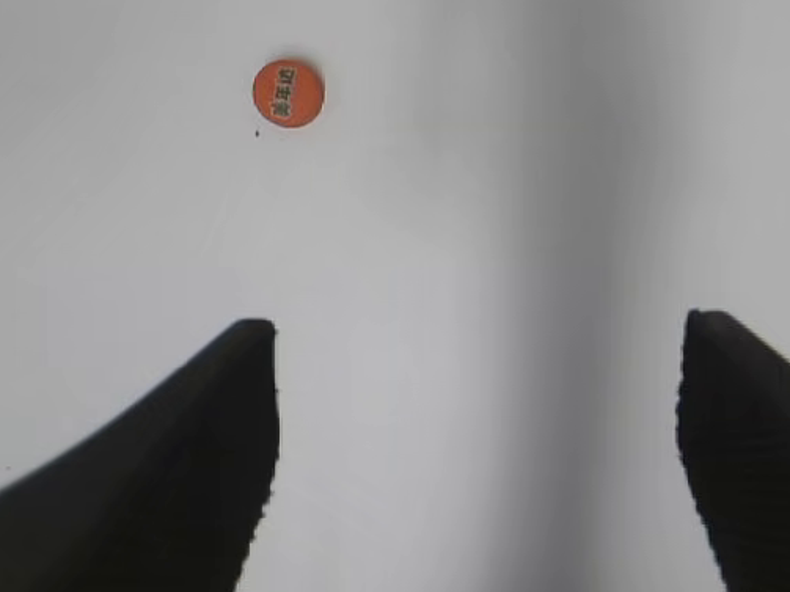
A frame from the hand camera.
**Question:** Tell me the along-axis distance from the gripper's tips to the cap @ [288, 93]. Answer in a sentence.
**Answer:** Ignoring sideways offset, the cap @ [288, 93] is ahead of the fingertips along the approach axis by 221 mm.

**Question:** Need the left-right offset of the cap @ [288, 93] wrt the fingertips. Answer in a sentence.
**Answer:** The sideways correction needed to align the end effector with the cap @ [288, 93] is 79 mm to the left.

